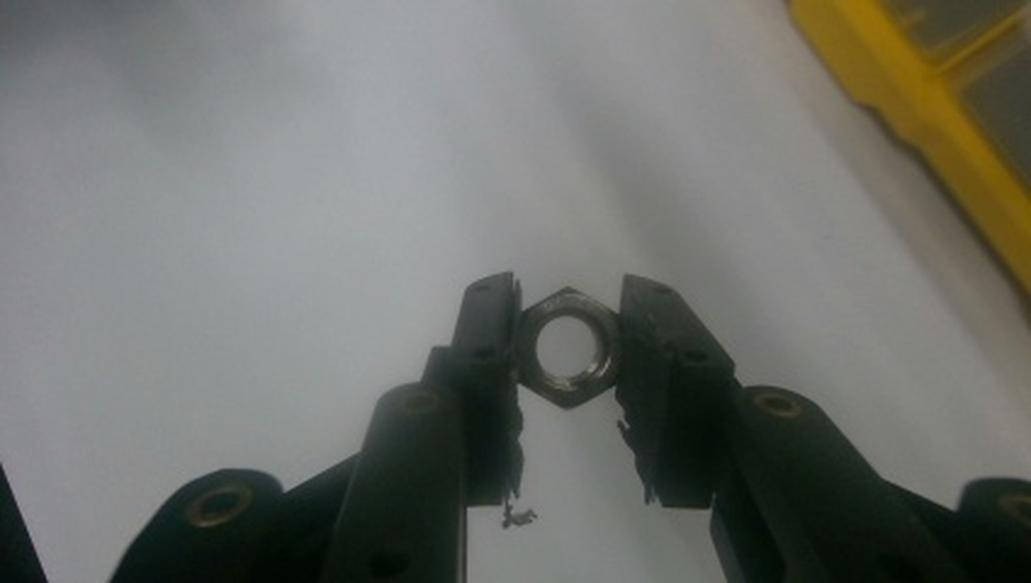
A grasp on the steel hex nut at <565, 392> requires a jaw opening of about 0.019 m.
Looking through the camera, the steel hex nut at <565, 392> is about 0.091 m away.
